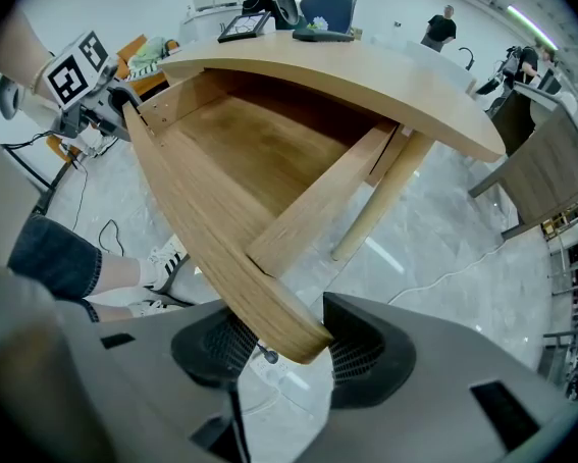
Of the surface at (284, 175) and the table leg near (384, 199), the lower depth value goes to the surface at (284, 175).
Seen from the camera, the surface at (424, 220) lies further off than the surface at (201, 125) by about 325 millimetres.
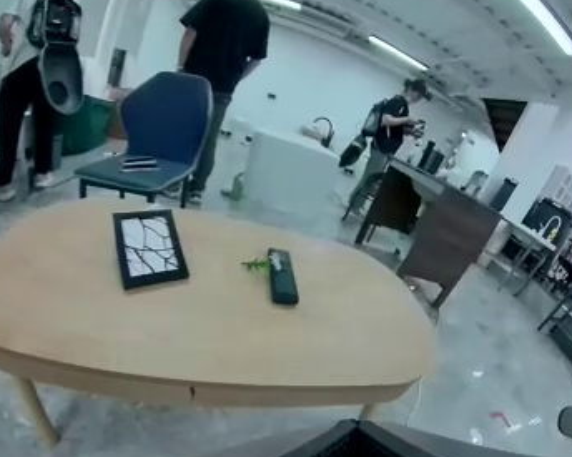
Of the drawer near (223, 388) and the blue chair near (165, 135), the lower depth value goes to the drawer.
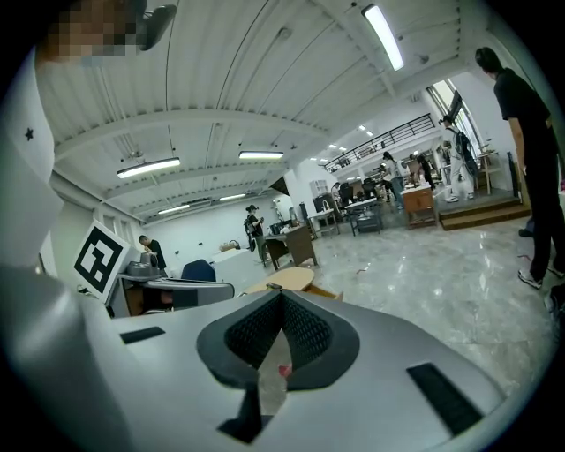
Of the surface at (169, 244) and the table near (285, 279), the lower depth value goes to the table near (285, 279).
